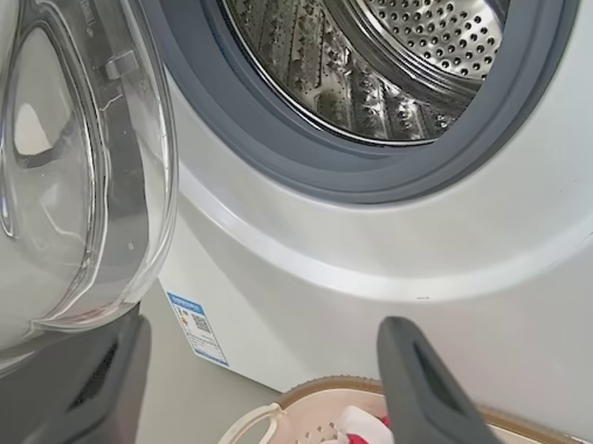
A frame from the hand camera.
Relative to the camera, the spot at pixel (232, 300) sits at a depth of 639 millimetres.
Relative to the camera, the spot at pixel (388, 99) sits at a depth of 597 millimetres.
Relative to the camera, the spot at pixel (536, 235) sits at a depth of 369 millimetres.
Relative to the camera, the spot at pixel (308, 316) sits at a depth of 566 millimetres.
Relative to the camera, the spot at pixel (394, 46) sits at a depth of 616 millimetres.
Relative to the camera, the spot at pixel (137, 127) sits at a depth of 353 millimetres.
